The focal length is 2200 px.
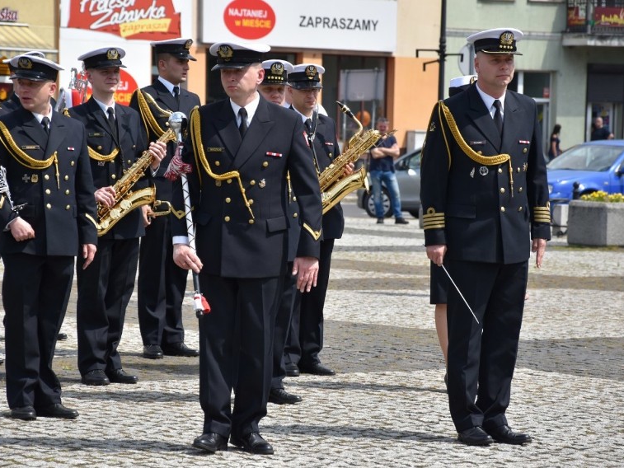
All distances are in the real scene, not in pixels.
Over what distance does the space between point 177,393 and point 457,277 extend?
2596mm

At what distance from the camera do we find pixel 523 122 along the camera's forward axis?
479 inches

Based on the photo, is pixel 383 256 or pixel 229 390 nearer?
pixel 229 390

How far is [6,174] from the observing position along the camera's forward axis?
12.8 meters

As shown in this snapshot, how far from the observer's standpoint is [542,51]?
6879cm

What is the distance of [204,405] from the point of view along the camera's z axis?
1126cm

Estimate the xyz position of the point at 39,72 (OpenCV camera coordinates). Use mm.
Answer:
(-1578, -932, 12706)

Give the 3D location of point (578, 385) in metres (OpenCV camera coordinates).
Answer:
(1.78, 1.01, 14.74)

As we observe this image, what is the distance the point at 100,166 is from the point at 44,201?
6.82 feet

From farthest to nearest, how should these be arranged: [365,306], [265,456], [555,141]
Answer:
1. [555,141]
2. [365,306]
3. [265,456]

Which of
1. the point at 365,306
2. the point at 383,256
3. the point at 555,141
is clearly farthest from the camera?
the point at 555,141

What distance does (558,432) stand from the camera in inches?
482

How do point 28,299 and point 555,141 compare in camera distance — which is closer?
point 28,299

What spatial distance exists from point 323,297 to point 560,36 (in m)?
54.7

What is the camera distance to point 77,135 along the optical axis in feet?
43.1

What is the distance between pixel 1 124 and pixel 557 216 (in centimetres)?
2418

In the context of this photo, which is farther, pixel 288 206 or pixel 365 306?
pixel 365 306

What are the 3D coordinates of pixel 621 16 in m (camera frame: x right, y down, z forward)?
(9.94, -7.01, 70.76)

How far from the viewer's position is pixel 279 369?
13322mm

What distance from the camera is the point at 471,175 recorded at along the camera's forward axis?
1195cm

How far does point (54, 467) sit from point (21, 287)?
2.33 meters

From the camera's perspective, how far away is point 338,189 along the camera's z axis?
51.4ft

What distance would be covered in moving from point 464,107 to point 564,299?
37.2 ft
